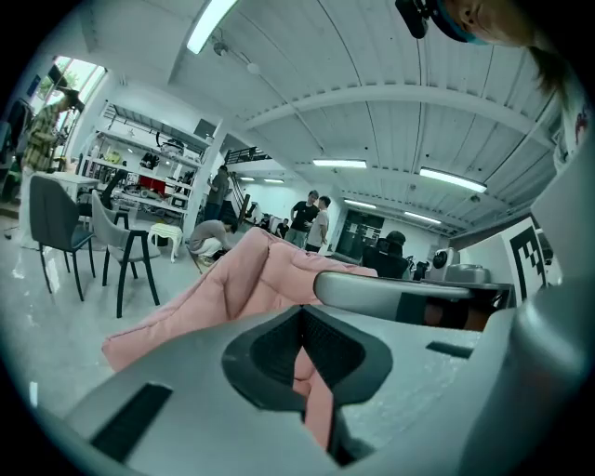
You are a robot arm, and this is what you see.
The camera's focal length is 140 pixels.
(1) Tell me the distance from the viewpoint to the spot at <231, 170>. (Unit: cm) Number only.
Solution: 575.2
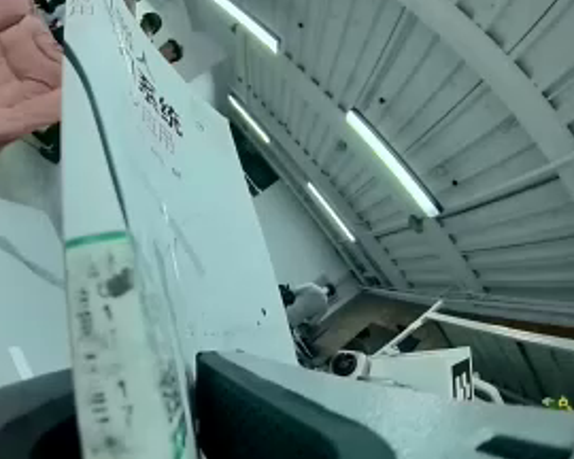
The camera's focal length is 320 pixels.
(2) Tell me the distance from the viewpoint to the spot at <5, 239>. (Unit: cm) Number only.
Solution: 63.8
